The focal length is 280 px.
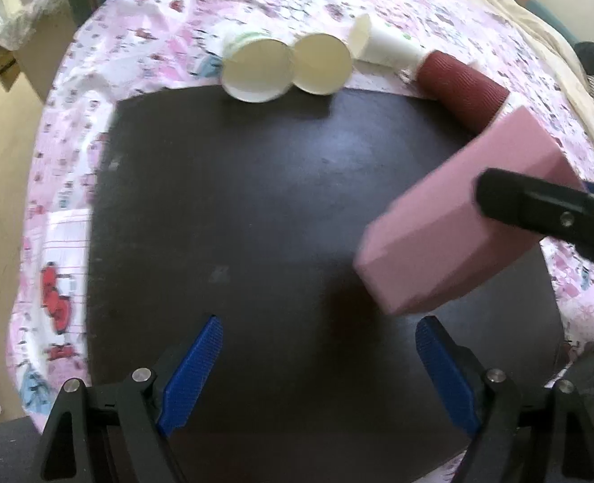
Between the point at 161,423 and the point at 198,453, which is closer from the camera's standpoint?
the point at 161,423

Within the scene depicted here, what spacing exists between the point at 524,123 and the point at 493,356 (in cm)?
22.8

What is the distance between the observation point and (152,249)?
0.186m

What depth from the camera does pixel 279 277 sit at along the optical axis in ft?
0.646

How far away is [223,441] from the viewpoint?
0.484ft

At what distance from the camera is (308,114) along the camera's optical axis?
0.253 metres

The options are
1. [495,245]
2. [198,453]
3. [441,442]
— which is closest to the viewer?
[495,245]

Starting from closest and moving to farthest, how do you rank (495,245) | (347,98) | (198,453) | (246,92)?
(495,245)
(198,453)
(246,92)
(347,98)

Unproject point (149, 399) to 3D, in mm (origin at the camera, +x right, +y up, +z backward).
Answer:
(-45, -46, -64)

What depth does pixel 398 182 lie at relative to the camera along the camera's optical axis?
0.805 feet

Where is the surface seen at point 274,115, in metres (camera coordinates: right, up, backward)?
(-0.023, 0.120, -0.245)

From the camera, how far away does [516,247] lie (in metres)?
0.086

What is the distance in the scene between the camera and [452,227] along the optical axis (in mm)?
101

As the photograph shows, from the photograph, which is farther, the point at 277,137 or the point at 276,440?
the point at 277,137

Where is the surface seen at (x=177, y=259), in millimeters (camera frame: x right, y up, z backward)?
(-87, -13, -187)

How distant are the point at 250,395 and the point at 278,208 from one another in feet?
0.457

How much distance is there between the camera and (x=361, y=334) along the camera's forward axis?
19.2 centimetres

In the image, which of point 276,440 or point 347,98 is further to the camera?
point 347,98

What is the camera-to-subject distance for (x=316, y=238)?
21.1cm

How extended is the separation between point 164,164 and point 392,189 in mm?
204

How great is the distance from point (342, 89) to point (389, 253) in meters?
0.230

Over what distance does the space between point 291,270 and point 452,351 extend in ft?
0.442

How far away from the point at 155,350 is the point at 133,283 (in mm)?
50
